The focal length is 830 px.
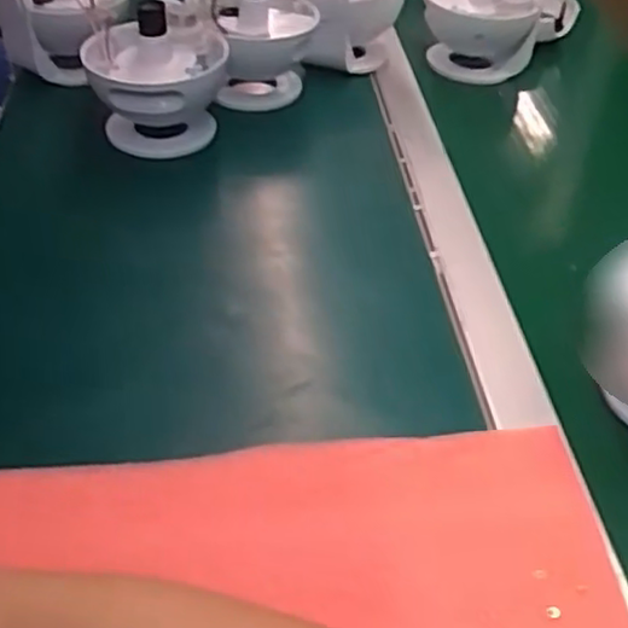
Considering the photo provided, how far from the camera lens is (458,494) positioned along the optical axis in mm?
439

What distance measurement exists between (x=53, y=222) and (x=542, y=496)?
40.6cm

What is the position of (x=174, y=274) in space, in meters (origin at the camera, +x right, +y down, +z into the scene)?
(-0.096, -0.027, 0.578)

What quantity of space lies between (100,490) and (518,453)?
0.22 meters

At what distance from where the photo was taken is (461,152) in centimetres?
95.4

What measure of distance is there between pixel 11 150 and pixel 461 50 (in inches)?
18.02

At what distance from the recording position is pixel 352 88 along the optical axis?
820mm

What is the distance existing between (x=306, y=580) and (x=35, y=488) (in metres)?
0.15

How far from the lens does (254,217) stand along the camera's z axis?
644 mm

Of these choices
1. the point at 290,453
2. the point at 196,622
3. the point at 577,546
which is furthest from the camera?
the point at 290,453

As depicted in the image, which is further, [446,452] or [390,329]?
[390,329]

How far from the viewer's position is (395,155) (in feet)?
2.41

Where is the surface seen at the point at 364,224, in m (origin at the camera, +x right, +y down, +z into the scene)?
(0.041, -0.074, 0.684)

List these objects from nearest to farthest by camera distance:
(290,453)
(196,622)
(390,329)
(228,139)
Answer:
(196,622) < (290,453) < (390,329) < (228,139)

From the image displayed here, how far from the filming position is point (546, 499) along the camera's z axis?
431mm

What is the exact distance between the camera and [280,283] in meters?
0.58

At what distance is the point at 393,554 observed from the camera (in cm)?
41.7

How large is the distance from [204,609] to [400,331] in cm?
36.8

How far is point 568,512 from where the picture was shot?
423 mm

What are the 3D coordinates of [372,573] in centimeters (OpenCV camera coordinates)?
(2.9, 12.7, 41.0)

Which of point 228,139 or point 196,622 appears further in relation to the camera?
point 228,139

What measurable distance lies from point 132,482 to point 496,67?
61.3cm

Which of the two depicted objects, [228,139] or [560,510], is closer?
[560,510]
